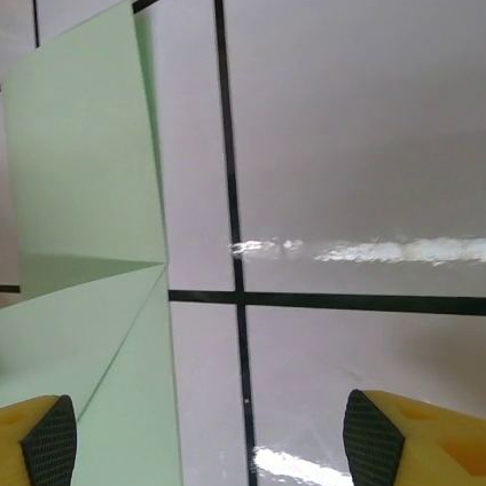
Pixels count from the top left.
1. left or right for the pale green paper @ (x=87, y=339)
Left.
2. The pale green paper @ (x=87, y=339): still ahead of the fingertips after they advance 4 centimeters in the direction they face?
Yes.
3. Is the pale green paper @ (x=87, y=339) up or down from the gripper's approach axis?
Down.
